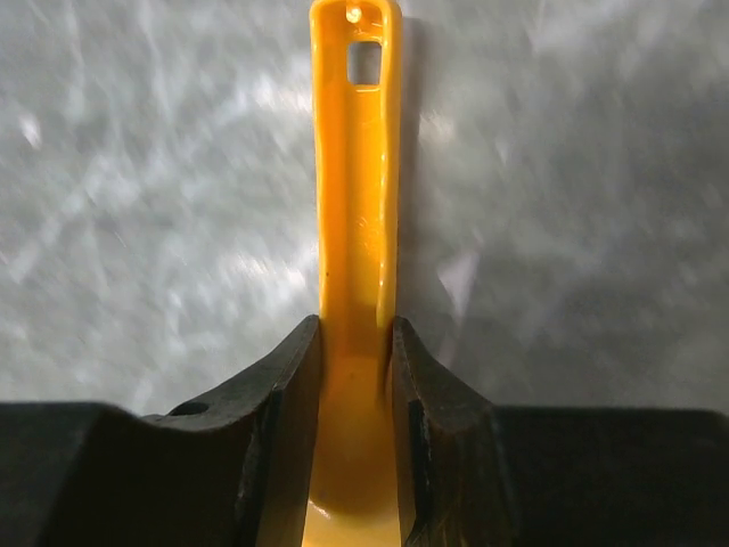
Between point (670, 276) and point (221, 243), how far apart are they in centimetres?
14.9

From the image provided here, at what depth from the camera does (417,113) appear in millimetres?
137

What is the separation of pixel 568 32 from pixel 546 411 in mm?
124

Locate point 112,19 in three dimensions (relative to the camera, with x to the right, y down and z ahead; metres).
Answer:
(-0.091, -0.087, 0.154)

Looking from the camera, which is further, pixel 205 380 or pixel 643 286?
pixel 205 380

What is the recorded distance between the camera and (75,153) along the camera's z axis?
0.172 metres

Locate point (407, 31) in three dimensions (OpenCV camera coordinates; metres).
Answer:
(0.010, -0.071, 0.132)

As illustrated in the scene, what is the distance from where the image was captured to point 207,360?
18.1cm

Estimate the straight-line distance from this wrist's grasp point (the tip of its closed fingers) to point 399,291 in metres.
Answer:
0.019

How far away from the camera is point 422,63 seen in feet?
0.437

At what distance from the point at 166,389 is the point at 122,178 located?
89 mm

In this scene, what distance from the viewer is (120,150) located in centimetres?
16.7

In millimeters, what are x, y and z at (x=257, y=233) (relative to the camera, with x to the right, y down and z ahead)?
(-41, -14, 161)

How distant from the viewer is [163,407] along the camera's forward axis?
0.637 ft

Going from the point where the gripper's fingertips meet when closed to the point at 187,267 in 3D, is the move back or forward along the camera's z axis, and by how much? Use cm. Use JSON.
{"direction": "forward", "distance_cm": 2.3}

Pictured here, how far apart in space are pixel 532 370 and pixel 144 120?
6.39 inches

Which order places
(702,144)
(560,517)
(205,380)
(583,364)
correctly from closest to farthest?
(560,517), (702,144), (583,364), (205,380)

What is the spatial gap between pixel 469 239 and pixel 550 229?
24 millimetres

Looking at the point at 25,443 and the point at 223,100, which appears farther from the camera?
the point at 223,100

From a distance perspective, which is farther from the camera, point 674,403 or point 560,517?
point 674,403

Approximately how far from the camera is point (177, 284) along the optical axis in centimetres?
17.6

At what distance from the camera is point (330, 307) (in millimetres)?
135

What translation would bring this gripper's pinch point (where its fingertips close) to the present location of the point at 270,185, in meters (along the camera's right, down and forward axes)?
(-0.030, -0.048, 0.006)

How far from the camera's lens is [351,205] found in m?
0.129

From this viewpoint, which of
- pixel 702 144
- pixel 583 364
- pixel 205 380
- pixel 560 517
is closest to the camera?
pixel 560 517

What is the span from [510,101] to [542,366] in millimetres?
84

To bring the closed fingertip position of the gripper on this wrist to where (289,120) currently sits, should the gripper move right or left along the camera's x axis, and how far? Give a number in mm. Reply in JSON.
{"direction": "left", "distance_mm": 22}
